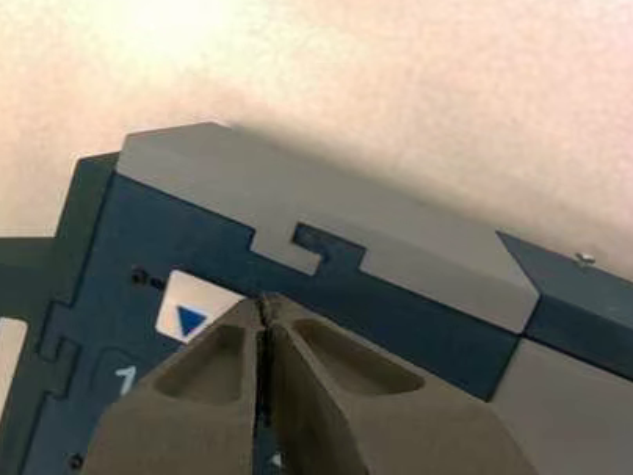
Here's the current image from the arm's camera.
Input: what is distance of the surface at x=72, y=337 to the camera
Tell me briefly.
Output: The depth of the surface at x=72, y=337 is 166mm.
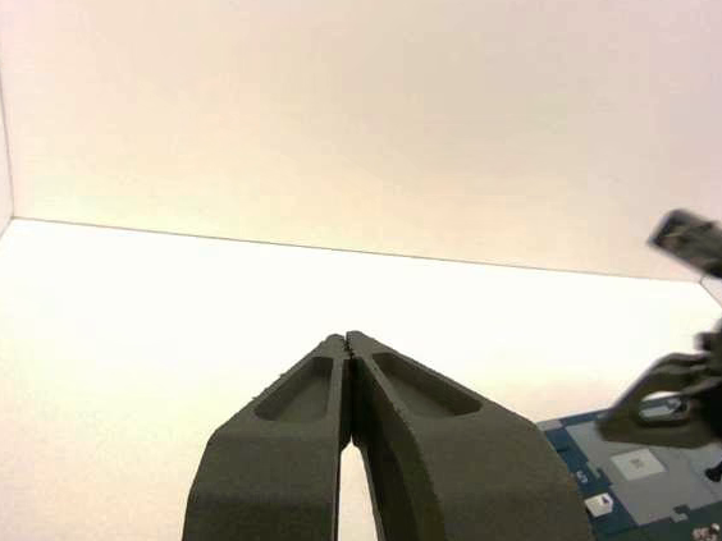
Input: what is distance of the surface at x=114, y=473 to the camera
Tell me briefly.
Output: The depth of the surface at x=114, y=473 is 489mm.
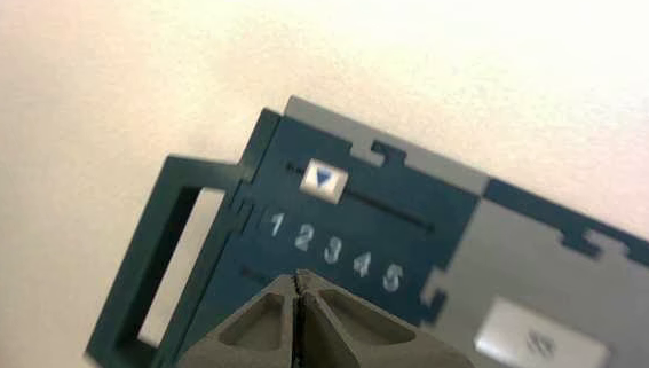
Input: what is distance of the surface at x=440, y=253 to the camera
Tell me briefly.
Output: The depth of the surface at x=440, y=253 is 229mm.
